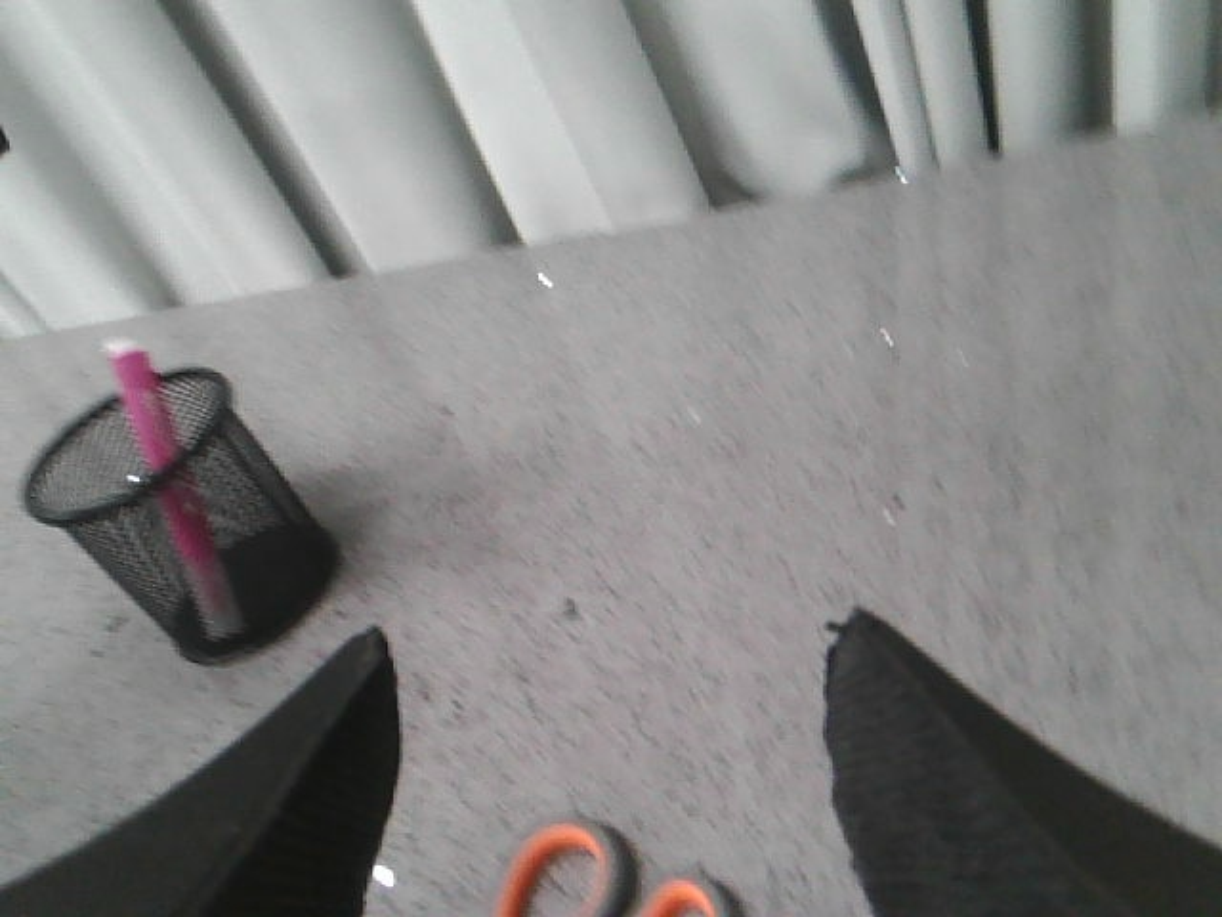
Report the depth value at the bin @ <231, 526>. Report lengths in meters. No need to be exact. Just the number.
0.40
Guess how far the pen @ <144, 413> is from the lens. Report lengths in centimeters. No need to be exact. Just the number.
39
